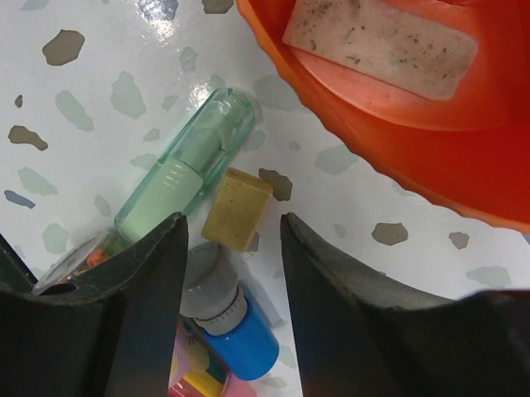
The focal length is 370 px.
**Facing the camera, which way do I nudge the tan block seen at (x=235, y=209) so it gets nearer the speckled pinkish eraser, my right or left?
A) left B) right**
A

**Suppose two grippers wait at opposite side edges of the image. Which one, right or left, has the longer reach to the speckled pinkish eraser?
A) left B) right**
A

